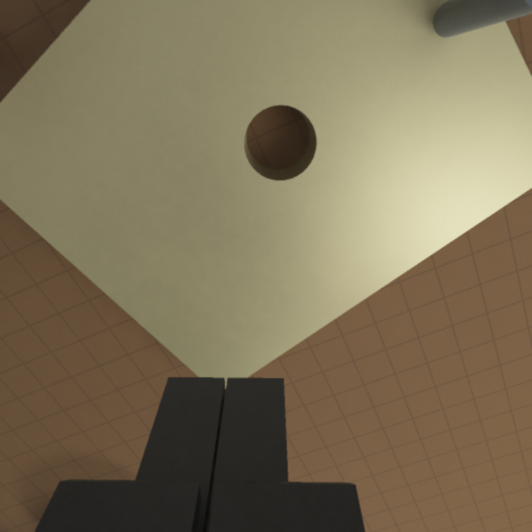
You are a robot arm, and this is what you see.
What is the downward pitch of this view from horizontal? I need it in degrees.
about 66 deg
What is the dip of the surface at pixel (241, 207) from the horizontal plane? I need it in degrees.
about 0 deg
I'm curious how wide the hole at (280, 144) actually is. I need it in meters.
about 0.033m
